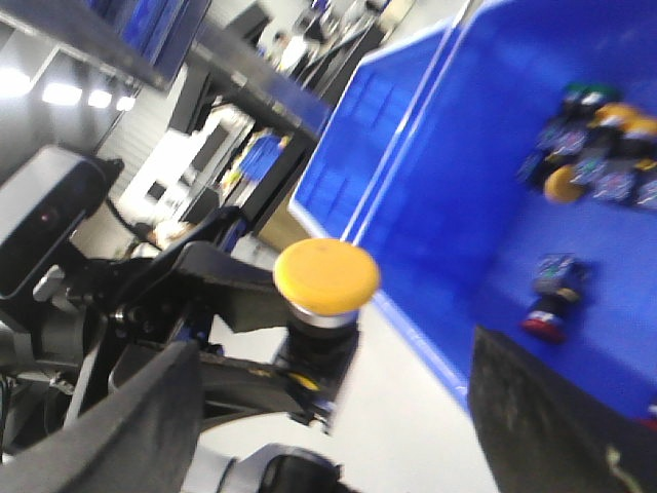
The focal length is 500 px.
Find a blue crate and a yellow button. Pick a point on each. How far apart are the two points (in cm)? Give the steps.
Blue crate: pixel (457, 235), depth ≈ 57.9 cm
Yellow button: pixel (326, 276), depth ≈ 18.0 cm
Offset in the image plane ≈ 15.1 cm
Depth offset = 57.9 − 18.0 = 39.9 cm
Total distance = √(offset in the image plane² + depth offset²) = √(15.1² + 39.9²) = 42.7 cm
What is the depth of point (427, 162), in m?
0.555
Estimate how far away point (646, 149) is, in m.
0.437
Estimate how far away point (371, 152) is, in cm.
101.6
